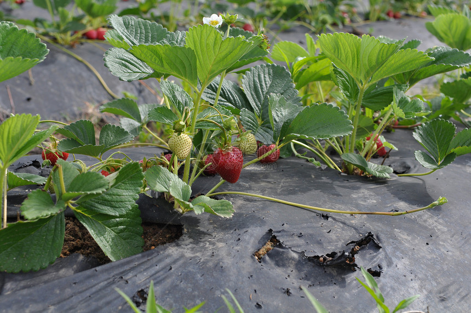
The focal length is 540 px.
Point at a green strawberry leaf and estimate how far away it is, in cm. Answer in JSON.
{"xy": [369, 57], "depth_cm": 58.1}
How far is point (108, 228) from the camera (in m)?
0.482
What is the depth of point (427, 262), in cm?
52.1
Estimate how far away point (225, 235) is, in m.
0.519
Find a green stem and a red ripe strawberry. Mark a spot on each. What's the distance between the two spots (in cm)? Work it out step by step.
Green stem: at (332, 211), depth ≈ 56.7 cm
Red ripe strawberry: at (228, 163), depth ≈ 53.3 cm
Offset across the image ≈ 12.0 cm
Depth offset = 56.7 − 53.3 = 3.4 cm
Straight-line distance = √(offset across the image² + depth offset²) = √(12.0² + 3.4²) = 12.5 cm
